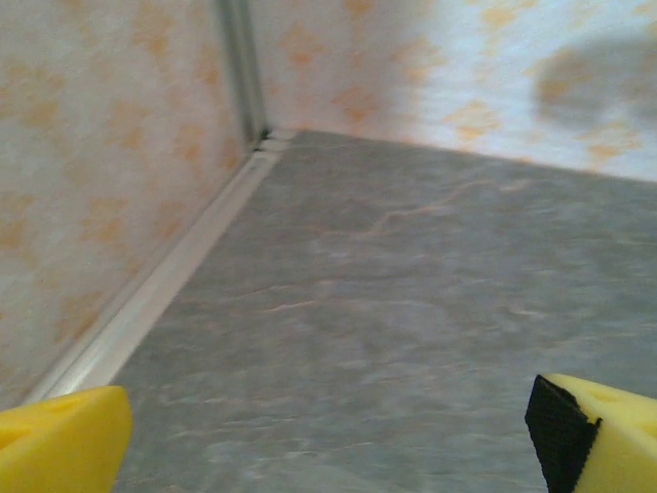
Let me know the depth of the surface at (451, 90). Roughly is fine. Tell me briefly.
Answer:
Estimated at 0.45 m.
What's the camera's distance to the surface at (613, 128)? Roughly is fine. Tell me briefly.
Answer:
Somewhere near 0.42 m.
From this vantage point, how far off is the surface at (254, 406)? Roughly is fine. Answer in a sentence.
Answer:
The camera is 0.29 m from the surface at (254, 406).
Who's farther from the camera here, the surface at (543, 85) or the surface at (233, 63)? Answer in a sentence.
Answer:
That's the surface at (233, 63).
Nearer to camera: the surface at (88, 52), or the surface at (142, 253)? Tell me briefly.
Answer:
Going with the surface at (88, 52).
